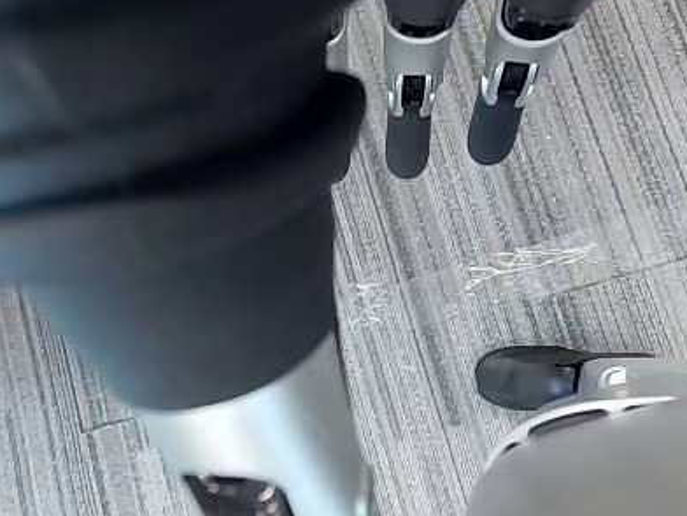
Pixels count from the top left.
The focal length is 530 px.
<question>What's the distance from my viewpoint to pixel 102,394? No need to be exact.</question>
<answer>About 73 cm.</answer>
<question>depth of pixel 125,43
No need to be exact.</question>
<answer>About 4 cm.</answer>
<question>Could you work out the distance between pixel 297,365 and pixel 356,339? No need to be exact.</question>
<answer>About 58 cm.</answer>
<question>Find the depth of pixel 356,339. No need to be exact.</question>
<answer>About 63 cm.</answer>
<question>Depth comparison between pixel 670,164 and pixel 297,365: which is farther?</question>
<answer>Pixel 670,164.</answer>
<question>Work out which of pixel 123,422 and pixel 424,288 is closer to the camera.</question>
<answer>Pixel 424,288.</answer>
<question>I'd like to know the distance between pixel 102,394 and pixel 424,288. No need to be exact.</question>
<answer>About 47 cm.</answer>
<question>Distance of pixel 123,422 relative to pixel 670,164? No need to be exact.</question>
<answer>About 73 cm.</answer>
